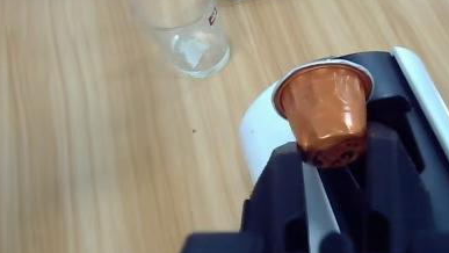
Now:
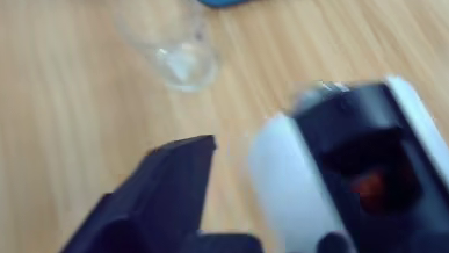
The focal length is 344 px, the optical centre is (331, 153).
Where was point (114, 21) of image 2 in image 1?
[131, 7]
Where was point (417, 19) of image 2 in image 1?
[437, 13]
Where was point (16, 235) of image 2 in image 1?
[23, 213]
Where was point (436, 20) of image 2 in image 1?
out of view
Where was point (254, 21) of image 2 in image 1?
[270, 11]
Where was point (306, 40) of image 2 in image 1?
[322, 31]
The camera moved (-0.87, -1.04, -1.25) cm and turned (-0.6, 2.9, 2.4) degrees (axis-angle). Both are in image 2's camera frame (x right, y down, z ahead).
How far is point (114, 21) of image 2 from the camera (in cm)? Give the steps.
Same point in image 1: (131, 7)
Lens distortion: small
Corrected for the turn = (131, 7) rotated by (0.6, -2.9, -2.4) degrees = (100, 7)
Parallax in x = 100 - 114 = -14 px
Pixels from centre = 100 - 331 = -231 px
Depth = (focal length * move right - pixels from centre * move ahead) / parallax = (344 * (-0.87) - (-231) * (-1.25)) / (-14) = (-299.28 - 288.75) / (-14) = -588.03 / (-14) = 42.0 cm
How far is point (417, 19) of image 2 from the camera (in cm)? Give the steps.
Same point in image 1: (437, 13)
Lens distortion: small
Corrected for the turn = (437, 13) rotated by (0.6, -2.9, -2.4) degrees = (413, 7)
Parallax in y = 7 - 19 = -12 px
Pixels from centre = 7 - 153 = -146 px
Depth = (focal length * move down - pixels from centre * move ahead) / parallax = (344 * (-1.04) - (-146) * (-1.25)) / (-12) = (-357.76 - 182.5) / (-12) = -540.26 / (-12) = 45.0 cm
